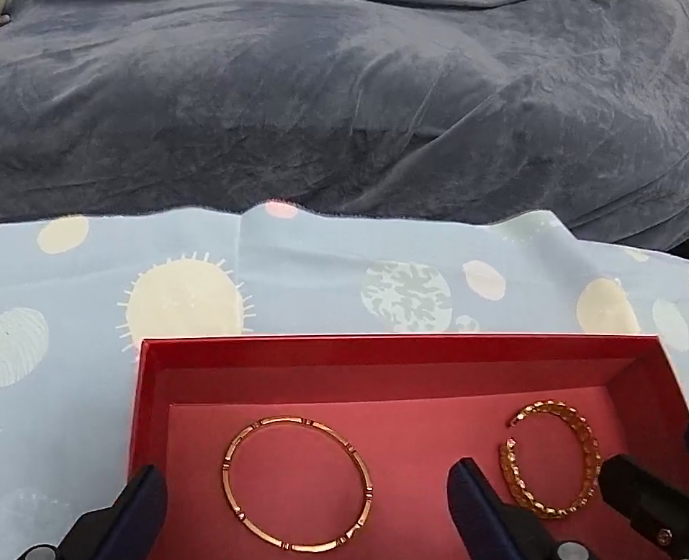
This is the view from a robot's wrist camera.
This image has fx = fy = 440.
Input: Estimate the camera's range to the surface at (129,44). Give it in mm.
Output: 560 millimetres
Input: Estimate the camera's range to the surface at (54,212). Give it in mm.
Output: 619 millimetres
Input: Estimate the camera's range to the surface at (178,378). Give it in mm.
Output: 158 millimetres
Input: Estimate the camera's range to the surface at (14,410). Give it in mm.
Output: 155 millimetres
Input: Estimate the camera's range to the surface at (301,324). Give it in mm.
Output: 215 millimetres
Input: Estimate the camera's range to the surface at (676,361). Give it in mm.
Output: 252 millimetres
